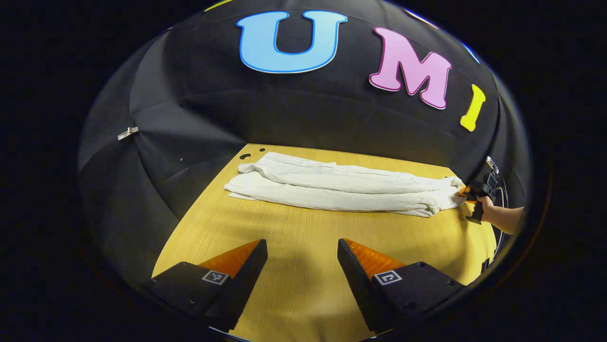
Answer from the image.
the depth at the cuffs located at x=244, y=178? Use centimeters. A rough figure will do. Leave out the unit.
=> 42
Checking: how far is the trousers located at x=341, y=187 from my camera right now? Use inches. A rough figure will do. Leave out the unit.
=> 16
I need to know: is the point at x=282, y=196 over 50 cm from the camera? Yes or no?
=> no
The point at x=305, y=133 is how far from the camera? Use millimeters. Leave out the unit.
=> 536
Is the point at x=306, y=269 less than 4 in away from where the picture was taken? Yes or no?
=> no
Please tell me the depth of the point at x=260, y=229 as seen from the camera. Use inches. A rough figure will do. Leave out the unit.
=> 11
